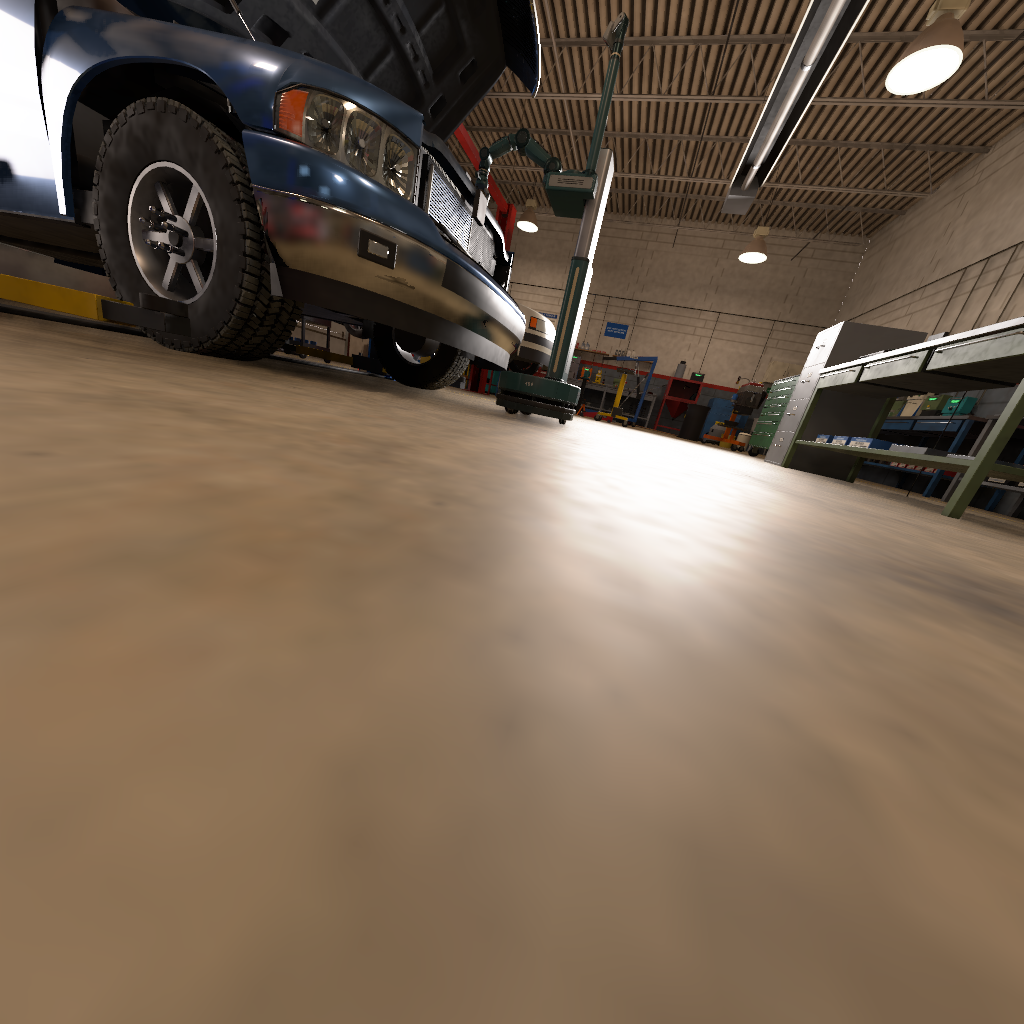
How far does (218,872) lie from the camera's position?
8.0cm

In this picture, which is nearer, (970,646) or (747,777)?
(747,777)

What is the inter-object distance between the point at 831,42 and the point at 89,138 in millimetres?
5937

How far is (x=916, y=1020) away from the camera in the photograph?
8.1cm

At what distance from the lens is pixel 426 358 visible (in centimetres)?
887.8

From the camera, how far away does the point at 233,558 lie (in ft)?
0.633

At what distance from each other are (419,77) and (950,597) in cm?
338.8

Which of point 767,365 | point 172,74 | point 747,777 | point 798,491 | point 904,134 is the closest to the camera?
point 747,777

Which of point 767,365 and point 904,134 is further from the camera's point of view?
point 767,365

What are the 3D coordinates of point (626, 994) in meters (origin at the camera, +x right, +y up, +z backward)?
(0.024, -0.101, -0.076)

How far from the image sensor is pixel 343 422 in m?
0.673

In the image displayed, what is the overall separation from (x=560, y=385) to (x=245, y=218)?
4.934 feet

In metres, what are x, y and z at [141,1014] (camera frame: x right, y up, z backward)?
(-0.064, -0.086, -0.062)

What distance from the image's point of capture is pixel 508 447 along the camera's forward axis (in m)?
0.817

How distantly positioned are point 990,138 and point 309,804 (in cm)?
1058.2

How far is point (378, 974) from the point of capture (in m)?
0.071

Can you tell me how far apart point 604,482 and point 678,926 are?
59.4 cm

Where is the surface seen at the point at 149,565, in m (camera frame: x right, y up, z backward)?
(-0.174, -0.026, -0.173)

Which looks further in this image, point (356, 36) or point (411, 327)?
point (356, 36)

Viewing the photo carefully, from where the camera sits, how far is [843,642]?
24.9 cm

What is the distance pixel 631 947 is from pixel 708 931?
0.071 ft

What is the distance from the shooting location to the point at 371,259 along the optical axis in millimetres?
1281

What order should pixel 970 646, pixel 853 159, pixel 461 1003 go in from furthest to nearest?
pixel 853 159
pixel 970 646
pixel 461 1003
